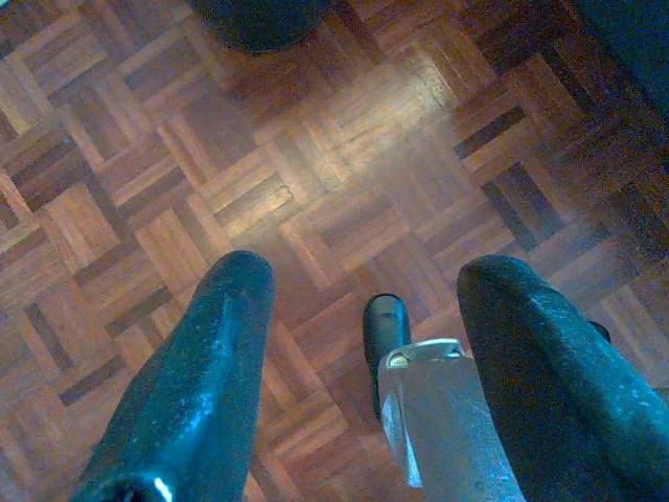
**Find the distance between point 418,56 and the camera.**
Around 675 mm

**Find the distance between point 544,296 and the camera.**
Around 75 mm

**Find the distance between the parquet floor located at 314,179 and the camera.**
Around 673 mm

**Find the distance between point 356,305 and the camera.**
Around 658 mm

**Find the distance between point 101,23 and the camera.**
Around 722 mm

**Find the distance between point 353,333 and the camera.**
Around 655 mm

